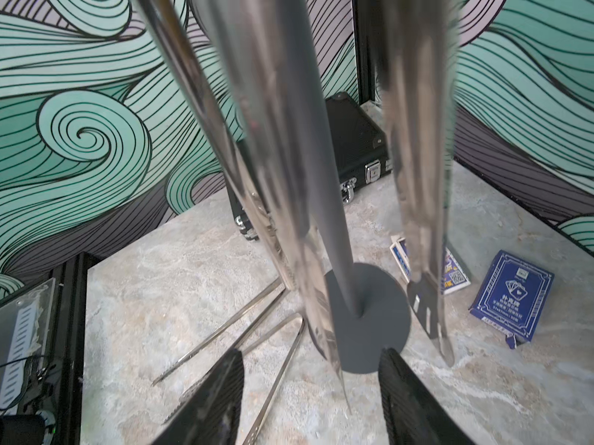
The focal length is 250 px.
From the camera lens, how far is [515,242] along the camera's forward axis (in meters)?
0.349

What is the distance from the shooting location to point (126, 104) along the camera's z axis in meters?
0.441

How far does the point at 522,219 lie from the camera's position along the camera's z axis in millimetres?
361

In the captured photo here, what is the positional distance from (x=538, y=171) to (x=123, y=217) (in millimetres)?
769

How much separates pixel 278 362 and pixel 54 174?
500 mm

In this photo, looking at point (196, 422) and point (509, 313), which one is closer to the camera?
point (196, 422)

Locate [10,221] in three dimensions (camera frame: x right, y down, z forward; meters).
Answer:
(-0.525, -0.002, 0.479)

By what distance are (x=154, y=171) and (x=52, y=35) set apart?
0.230 m

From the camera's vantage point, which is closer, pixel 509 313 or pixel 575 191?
pixel 509 313

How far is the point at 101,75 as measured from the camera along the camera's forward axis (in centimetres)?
40.5

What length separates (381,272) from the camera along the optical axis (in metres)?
0.377

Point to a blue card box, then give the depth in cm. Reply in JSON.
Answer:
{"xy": [512, 296], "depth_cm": 30.3}

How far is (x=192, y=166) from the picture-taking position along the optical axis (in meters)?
0.560

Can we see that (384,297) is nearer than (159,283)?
Yes

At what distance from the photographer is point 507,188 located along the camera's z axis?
0.406 metres

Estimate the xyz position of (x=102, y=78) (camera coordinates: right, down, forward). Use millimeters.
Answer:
(-310, -214, 408)

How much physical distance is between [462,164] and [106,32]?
61.7 cm

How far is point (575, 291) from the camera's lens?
0.304 m
